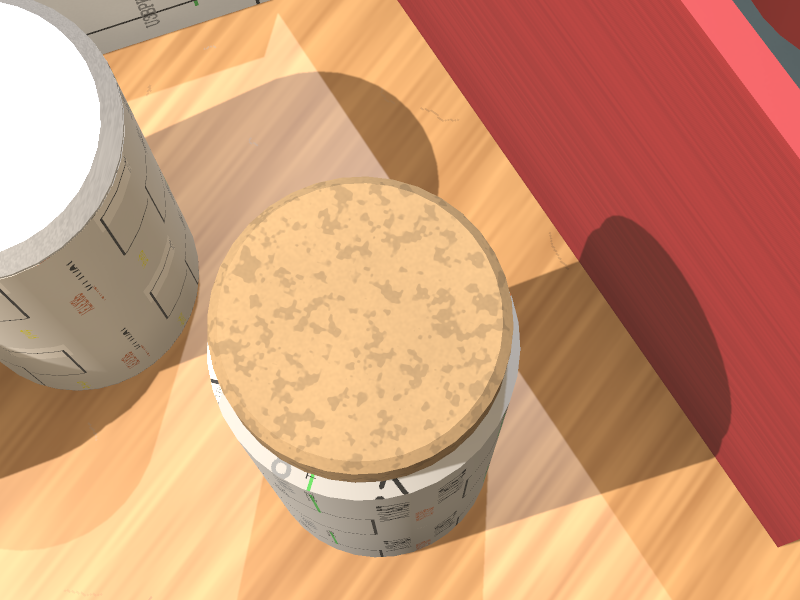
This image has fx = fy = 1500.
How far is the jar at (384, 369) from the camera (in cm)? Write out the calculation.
Real size ≈ 6.0 cm
Opposite edges: (208, 313), (506, 409)
Apparent size = √((506 - 208)² + (409 - 313)²) = 313 px
Distance from the camera = focal length · real size / apparent size = 1500 · 6.0 / 313 = 28.8 cm
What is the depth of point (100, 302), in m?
0.352
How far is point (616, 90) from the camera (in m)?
0.323
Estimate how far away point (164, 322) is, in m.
0.402
